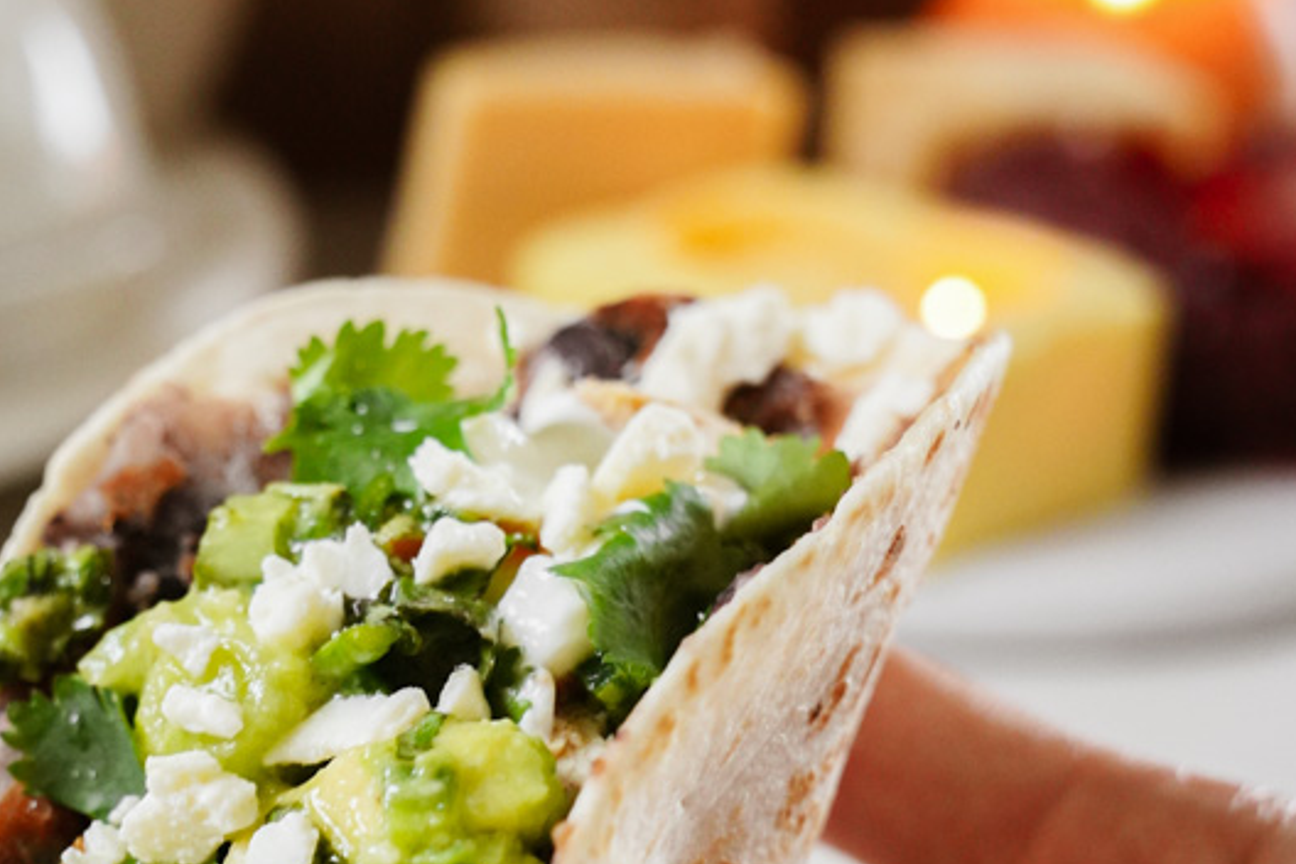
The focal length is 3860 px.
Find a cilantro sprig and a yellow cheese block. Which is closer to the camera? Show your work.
Cilantro sprig: at (690, 555), depth ≈ 34.4 cm
Yellow cheese block: at (938, 283), depth ≈ 65.9 cm
Comparison: 34.4 < 65.9
Closer: cilantro sprig
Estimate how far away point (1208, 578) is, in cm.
61.4
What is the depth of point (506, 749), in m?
0.33
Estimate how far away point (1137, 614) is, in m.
0.60
